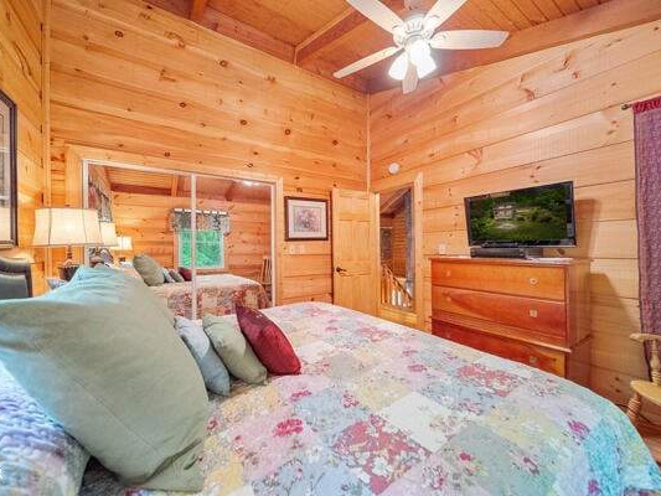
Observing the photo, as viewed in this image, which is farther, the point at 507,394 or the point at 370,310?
the point at 370,310

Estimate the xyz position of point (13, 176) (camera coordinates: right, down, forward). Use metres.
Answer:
(-1.81, -0.41, 1.52)

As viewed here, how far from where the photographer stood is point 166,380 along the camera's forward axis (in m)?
0.69

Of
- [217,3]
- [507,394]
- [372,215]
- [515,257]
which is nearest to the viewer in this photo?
[507,394]

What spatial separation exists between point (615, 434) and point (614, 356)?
171 centimetres

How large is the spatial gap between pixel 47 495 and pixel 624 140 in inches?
130

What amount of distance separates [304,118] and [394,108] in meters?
1.21

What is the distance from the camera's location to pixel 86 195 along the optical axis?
2294 millimetres

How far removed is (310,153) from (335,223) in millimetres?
956

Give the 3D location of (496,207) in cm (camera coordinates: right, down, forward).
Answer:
(141, -34, 249)

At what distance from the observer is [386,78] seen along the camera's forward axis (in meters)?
3.81

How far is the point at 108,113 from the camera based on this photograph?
2380 mm

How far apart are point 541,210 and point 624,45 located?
1268mm

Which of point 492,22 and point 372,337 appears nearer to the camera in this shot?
point 372,337

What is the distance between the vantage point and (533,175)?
259cm

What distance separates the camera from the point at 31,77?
188 cm

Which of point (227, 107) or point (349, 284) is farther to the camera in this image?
point (349, 284)

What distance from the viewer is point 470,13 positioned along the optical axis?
2.55 meters

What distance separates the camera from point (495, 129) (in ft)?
9.28

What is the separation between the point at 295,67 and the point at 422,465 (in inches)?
155

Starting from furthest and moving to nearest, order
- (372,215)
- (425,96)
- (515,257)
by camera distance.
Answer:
1. (372,215)
2. (425,96)
3. (515,257)

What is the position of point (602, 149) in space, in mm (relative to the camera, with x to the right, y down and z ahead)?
(2046, -747, 2244)

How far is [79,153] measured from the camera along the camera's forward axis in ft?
7.36
